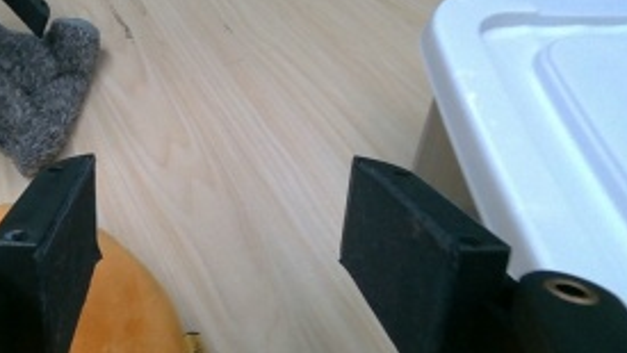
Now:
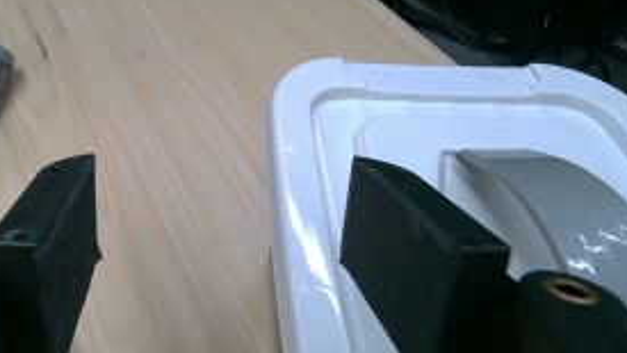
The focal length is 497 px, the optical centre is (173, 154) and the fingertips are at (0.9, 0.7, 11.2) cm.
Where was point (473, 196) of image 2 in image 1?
out of view
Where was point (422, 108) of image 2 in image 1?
[607, 31]
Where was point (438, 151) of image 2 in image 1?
out of view
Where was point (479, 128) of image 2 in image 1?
out of view
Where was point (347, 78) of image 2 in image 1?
[514, 4]
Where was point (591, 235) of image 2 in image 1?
out of view
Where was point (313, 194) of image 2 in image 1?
[509, 116]
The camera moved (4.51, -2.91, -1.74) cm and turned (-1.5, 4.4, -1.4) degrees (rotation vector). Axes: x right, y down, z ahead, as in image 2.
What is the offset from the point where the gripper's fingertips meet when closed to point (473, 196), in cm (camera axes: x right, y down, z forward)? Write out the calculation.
In image 1: out of view, so can't triangulate
Depth ≈ 18.0 cm
Right of the camera = (x − centre x) × depth ÷ focal length = (473 − 173) × 18.0 ÷ 497 = 10.9 cm
Down from the camera = (y − centre y) × depth ÷ focal length = (196 − 154) × 18.0 ÷ 497 = 1.5 cm
Offset = (right, down, depth) − fingertips = (10.9, 1.5, 18.0) − (0.9, 0.7, 11.2) = (10.0, 0.8, 6.8) cm
Between the fingers? no
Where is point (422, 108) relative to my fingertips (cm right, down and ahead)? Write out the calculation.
In image 1: (607, 31)
Lens distortion: small
Without the rotation = (607, 31) rotated by (1.5, -4.4, 1.4) degrees = (549, 35)
Parallax in x = 549 − 422 = 127 px
Pixels from centre = 549 − 173 = 376 px
Depth = (focal length × move right − pixels from centre × move ahead) ÷ parallax = (497 × 4.51 − 376 × (-1.74)) ÷ 127 = (2241.47 − (-654.24)) ÷ 127 = 2895.71 ÷ 127 = 22.8 cm
Right of the camera = (x − centre x) × depth ÷ focal length = (422 − 173) × 22.8 ÷ 497 = 11.4 cm
Down from the camera = (y − centre y) × depth ÷ focal length = (108 − 154) × 22.8 ÷ 497 = -2.1 cm
Offset = (right, down, depth) − fingertips = (11.4, -2.1, 22.8) − (0.9, 0.7, 11.2) = (10.5, -2.8, 11.6) cm
Between the fingers? no
